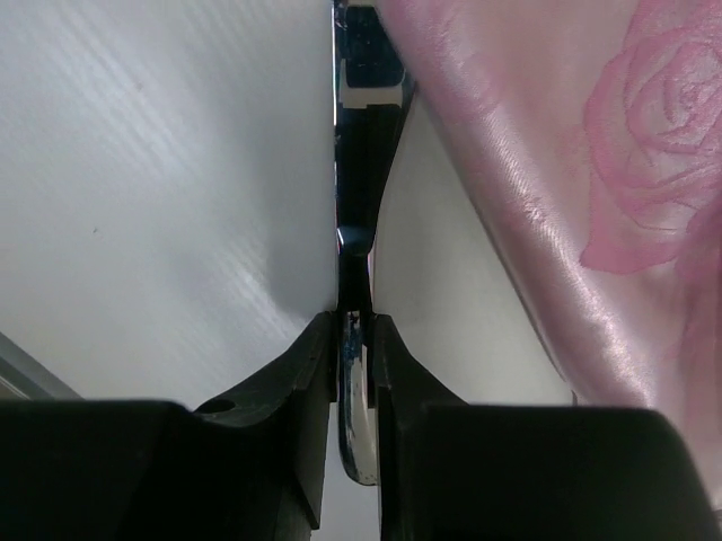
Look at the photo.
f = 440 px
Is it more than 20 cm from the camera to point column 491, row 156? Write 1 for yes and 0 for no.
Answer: 0
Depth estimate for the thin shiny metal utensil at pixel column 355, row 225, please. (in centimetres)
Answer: 13.1 cm.
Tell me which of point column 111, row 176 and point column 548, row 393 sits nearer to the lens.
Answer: Point column 111, row 176.
